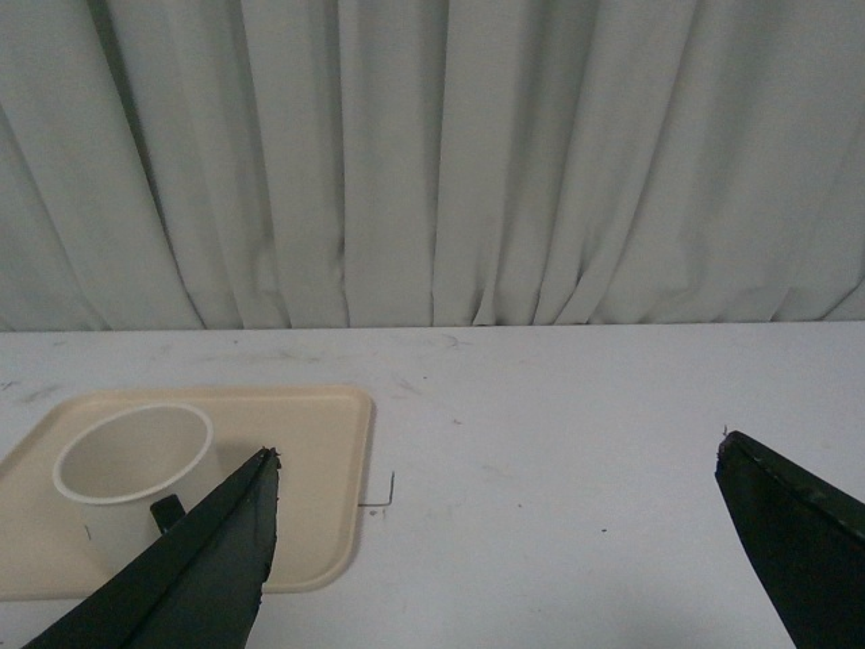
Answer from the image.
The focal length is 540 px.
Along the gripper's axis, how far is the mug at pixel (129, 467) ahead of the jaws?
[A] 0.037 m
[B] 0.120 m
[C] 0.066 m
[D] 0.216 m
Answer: D
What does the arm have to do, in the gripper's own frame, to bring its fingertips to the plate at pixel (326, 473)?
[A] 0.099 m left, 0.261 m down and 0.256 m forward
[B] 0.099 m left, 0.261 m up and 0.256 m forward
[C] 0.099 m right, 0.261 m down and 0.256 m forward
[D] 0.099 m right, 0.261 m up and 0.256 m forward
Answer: A
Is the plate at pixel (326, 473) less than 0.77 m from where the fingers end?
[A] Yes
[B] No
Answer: A
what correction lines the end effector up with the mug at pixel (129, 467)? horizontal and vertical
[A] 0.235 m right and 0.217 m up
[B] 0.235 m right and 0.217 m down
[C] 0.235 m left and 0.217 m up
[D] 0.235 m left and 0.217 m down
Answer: D
